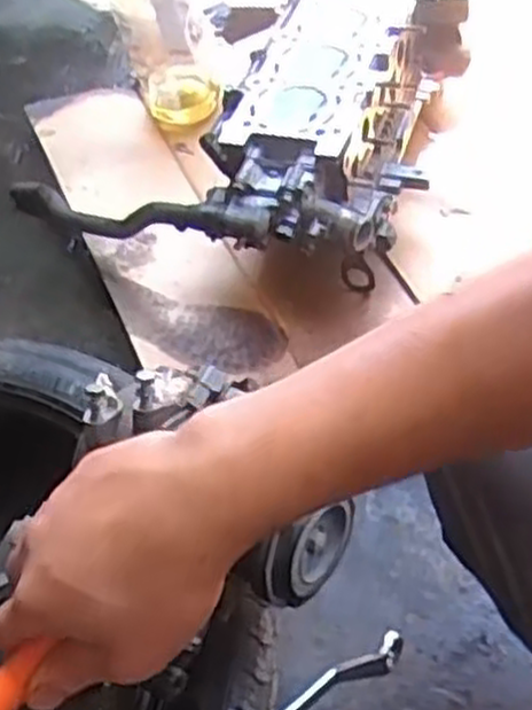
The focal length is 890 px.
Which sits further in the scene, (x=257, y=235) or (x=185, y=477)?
(x=257, y=235)

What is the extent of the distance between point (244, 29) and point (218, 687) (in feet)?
3.350

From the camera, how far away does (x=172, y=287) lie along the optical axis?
1065mm

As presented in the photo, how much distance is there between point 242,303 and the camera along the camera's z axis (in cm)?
105.6

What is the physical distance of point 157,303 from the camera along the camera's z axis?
1050mm

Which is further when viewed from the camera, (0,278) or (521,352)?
(0,278)

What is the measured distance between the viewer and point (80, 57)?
1435 millimetres

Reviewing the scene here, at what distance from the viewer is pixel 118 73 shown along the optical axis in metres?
1.423

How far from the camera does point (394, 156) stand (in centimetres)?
107.5

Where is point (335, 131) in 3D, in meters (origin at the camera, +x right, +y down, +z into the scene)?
(0.075, -0.238, 0.943)

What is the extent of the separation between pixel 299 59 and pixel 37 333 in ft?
1.455

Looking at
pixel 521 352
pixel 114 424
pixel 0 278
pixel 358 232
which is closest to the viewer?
pixel 521 352

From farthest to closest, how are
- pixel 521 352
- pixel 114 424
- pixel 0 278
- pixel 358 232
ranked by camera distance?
pixel 0 278, pixel 358 232, pixel 114 424, pixel 521 352

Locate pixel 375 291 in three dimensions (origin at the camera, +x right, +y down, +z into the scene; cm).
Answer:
(13.2, -7.5, 105.0)

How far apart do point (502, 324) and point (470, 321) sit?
12 millimetres

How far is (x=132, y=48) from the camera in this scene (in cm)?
123.5

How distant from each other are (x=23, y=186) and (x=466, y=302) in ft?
3.363

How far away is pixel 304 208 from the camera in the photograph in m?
0.926

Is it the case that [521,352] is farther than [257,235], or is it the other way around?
[257,235]

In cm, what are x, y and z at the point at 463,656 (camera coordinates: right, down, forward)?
(18.2, 27.7, 79.7)

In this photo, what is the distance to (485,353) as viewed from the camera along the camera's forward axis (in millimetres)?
329

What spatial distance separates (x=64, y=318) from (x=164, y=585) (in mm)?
741

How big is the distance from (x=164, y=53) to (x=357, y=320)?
0.582 meters
